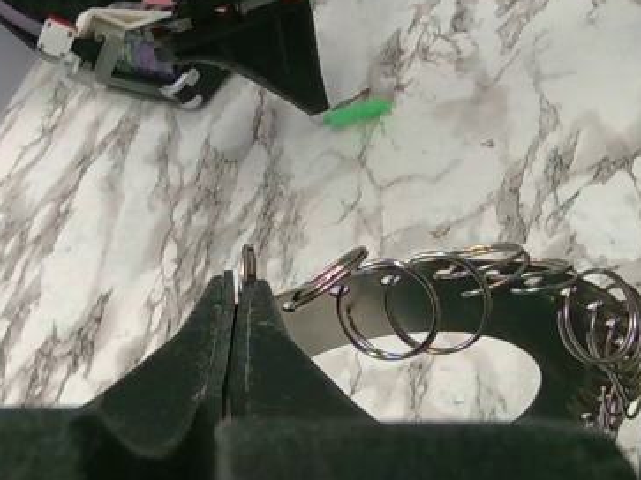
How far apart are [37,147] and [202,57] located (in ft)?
1.166

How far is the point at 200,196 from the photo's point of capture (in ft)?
1.798

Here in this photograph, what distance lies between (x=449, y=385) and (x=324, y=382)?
297 mm

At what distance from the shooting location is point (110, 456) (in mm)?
41

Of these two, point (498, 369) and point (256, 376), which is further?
point (498, 369)

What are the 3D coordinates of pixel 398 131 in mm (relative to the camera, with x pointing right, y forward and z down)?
(54, 492, -77)

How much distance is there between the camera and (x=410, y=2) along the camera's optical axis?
564 mm

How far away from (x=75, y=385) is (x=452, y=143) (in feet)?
1.040

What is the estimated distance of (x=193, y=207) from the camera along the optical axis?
545 mm

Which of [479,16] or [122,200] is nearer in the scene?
[479,16]

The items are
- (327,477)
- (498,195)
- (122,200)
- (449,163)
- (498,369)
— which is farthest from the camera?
(122,200)

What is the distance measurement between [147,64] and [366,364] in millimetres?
365

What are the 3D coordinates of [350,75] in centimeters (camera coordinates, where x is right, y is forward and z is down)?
(2.3, 54.7, -13.1)

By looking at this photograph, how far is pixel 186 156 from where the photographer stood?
0.584 m

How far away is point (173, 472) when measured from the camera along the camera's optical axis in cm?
4.8

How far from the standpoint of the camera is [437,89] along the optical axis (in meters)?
0.498

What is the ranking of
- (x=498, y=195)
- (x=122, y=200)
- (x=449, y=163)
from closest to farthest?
(x=498, y=195) → (x=449, y=163) → (x=122, y=200)

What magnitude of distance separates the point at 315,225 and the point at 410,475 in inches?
17.55

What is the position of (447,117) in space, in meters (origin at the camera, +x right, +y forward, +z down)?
(0.087, 0.479, -0.085)

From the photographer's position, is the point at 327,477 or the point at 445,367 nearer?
the point at 327,477

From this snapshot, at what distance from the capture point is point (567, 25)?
478mm

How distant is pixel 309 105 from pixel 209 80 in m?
0.157

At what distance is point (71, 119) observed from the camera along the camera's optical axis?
0.709 meters
